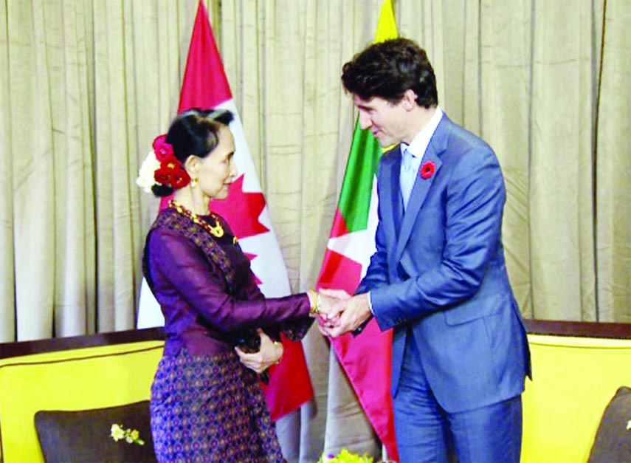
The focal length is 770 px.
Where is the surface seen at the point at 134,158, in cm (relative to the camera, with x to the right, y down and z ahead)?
(-82, -33, 350)

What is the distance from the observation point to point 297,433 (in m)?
3.62

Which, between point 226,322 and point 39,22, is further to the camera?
point 39,22

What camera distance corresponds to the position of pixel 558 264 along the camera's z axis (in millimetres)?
3184

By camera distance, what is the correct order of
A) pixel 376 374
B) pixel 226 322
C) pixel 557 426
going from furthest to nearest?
pixel 376 374
pixel 557 426
pixel 226 322

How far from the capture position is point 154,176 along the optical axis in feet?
7.48

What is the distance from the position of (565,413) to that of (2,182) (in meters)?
2.36

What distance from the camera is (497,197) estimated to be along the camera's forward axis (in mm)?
1956

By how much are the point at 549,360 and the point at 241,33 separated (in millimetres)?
1972

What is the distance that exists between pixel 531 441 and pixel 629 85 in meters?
1.46

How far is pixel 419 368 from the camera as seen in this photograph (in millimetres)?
2074

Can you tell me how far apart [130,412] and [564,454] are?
60.2 inches

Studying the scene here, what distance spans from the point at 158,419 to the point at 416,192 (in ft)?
3.15

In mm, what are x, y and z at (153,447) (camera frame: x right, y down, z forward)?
(-582, 776, 2773)

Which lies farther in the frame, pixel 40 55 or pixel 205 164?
pixel 40 55

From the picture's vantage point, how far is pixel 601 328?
272 cm

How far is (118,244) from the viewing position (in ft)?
11.1

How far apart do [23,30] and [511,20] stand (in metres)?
2.05

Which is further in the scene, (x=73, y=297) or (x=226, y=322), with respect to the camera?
(x=73, y=297)

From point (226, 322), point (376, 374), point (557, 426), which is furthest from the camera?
point (376, 374)

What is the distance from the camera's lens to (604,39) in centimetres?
311

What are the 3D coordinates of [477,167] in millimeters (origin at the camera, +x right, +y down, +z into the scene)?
(404, -161, 1933)

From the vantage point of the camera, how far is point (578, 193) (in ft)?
10.4
